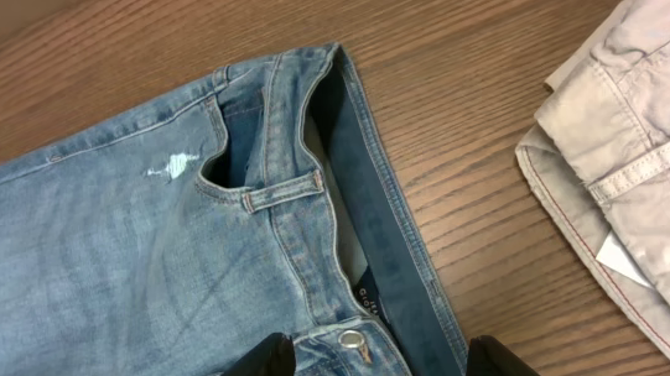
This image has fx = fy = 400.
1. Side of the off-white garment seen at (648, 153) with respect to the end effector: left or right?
right
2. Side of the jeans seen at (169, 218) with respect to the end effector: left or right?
left
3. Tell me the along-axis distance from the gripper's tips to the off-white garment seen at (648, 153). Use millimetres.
124
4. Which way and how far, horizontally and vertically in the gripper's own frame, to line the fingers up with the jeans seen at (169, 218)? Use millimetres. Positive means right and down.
(-154, 56)
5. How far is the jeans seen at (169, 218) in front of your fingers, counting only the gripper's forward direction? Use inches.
7.5
